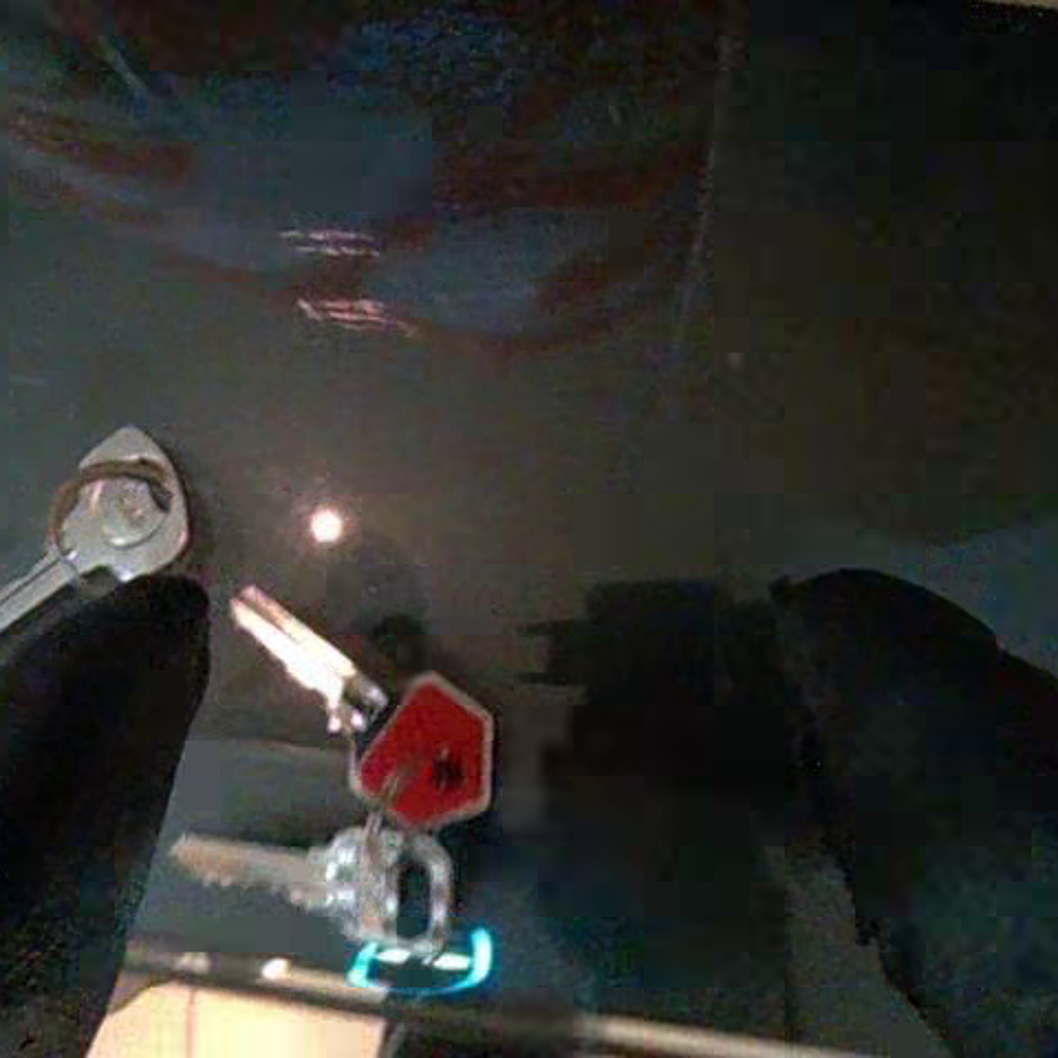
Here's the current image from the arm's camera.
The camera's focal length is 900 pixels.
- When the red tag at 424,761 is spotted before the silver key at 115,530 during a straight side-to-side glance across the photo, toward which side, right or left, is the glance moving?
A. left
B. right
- A.
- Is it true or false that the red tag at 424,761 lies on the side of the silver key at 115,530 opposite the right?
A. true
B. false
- B.
